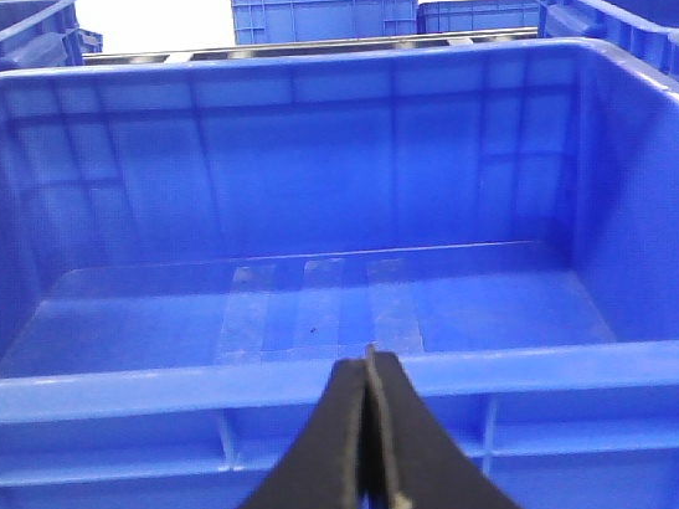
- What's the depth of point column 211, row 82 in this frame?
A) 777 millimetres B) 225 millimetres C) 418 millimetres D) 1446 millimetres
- C) 418 millimetres
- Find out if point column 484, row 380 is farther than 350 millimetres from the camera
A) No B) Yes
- A) No
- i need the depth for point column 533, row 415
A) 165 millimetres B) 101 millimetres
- A) 165 millimetres
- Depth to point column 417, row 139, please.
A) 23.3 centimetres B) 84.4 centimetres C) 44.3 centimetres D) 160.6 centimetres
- C) 44.3 centimetres
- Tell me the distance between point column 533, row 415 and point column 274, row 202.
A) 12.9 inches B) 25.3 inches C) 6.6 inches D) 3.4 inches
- A) 12.9 inches
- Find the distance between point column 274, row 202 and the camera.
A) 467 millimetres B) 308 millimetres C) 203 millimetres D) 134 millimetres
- A) 467 millimetres
